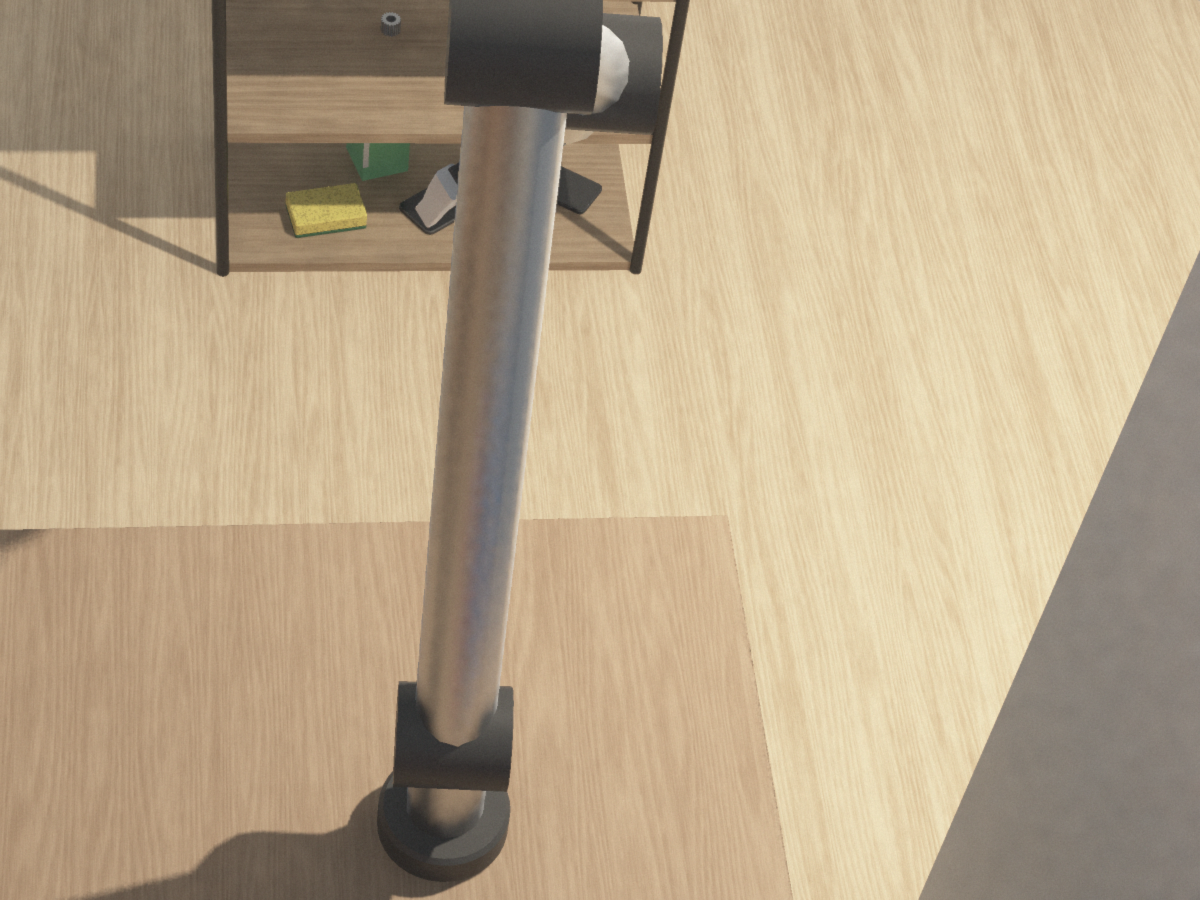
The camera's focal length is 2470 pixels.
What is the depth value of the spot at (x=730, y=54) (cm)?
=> It's about 397 cm away.
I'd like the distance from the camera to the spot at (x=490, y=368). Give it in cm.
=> The depth is 164 cm.
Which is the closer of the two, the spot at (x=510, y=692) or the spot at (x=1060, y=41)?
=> The spot at (x=510, y=692) is nearer.
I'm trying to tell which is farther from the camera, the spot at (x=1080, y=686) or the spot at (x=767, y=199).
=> I'd go with the spot at (x=767, y=199).
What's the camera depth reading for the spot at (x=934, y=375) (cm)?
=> The camera is 359 cm from the spot at (x=934, y=375).
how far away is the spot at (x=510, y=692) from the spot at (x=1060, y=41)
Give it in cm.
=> That's roughly 246 cm.
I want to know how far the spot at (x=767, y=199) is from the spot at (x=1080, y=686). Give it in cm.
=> ~153 cm
